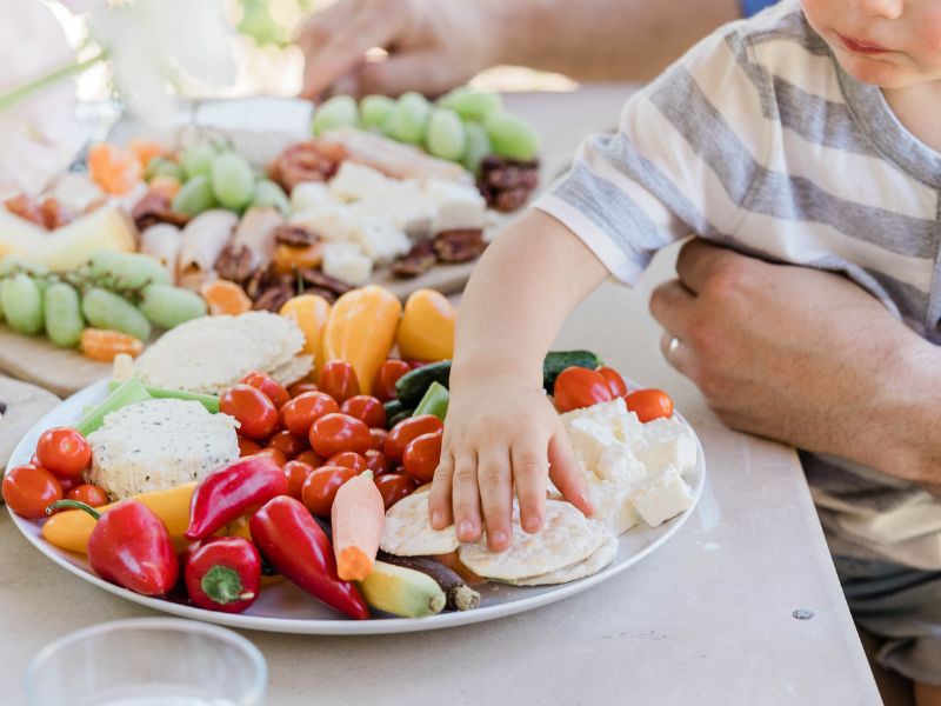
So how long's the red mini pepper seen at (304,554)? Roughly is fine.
7 cm.
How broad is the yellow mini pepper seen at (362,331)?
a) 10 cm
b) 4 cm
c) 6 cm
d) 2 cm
b
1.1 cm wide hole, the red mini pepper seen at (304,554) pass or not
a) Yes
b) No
b
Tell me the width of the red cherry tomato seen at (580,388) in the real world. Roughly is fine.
2 cm.
